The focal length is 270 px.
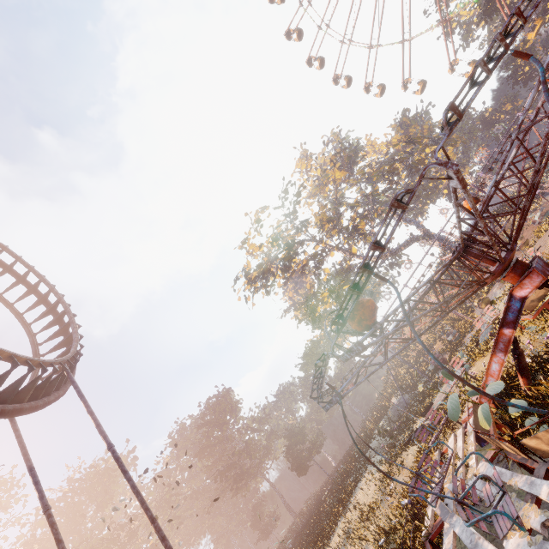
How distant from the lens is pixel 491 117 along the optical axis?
2124 inches

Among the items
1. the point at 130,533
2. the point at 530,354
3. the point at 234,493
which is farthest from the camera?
the point at 234,493

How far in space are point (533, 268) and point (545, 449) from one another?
11.1 feet

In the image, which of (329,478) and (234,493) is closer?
(329,478)

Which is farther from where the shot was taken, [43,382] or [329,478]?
[329,478]

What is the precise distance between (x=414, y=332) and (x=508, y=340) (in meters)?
5.89

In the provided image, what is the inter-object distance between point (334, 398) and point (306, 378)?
5804 centimetres

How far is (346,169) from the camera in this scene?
4719cm

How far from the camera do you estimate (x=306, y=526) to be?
28516 millimetres

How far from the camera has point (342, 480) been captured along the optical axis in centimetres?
2336

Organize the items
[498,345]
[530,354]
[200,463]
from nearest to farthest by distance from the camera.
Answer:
1. [498,345]
2. [530,354]
3. [200,463]

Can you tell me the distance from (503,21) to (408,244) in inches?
1224

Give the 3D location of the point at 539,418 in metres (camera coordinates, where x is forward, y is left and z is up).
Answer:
(5.81, -5.62, -3.04)

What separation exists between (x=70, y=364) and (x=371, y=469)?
17.7 metres

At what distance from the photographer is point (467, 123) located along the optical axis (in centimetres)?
5484

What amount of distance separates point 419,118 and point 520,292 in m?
68.2

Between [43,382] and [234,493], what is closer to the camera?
[43,382]

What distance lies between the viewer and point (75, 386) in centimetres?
1005

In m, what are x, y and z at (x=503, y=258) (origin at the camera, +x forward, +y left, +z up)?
(5.82, -4.87, 0.34)

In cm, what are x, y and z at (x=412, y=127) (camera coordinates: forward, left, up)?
(5603, -2810, 3003)

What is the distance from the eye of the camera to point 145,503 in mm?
7816

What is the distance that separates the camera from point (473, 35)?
71125 millimetres

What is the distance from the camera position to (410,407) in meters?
23.2
